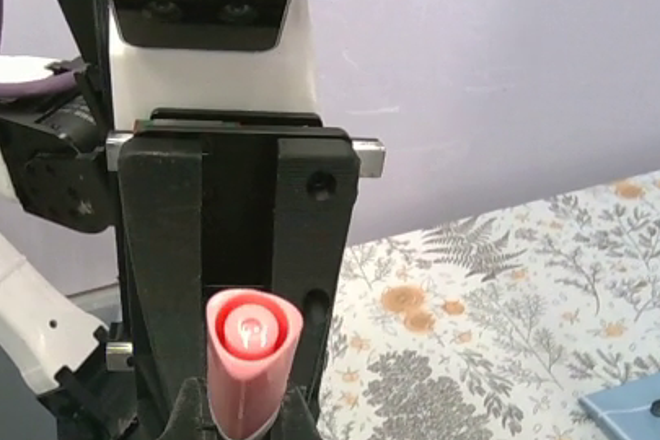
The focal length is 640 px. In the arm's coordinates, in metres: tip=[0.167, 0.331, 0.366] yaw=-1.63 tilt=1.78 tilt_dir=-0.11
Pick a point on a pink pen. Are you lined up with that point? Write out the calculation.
Pink pen: pixel (251, 325)
Where the gripper would land if lowered straight down: below the picture
Gap right in the picture ~ 0.011 m
Gap up in the picture ~ -0.029 m (as if seen from straight overhead; perspective puts the point's pixel above the landing spot)
Picture right, in the arm's axes = (cos(yaw), sin(yaw)) = (cos(-1.63), sin(-1.63)) = (-0.059, -0.998)
Picture up, in the arm's axes = (-sin(yaw), cos(yaw)) = (0.998, -0.059)
Move = gap right * picture right + gap up * picture up = 0.011 * (-0.059, -0.998) + (-0.029) * (0.998, -0.059) = (-0.030, -0.009) m
Target = tip + move = (0.167, 0.331) + (-0.030, -0.009) = (0.137, 0.322) m
Distance to move = sqrt((-0.030)**2 + (-0.009)**2) = 0.031 m
Lined up (within 0.02 m)? 0.031 >= 0.02, so no
